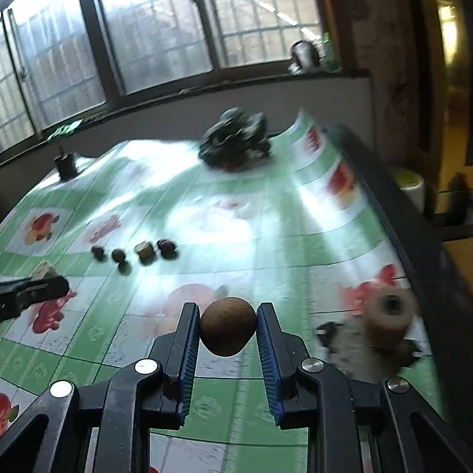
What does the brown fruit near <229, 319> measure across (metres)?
Maybe 0.022 metres.
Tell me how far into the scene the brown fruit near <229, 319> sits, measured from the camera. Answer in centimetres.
10.8 centimetres from the camera.
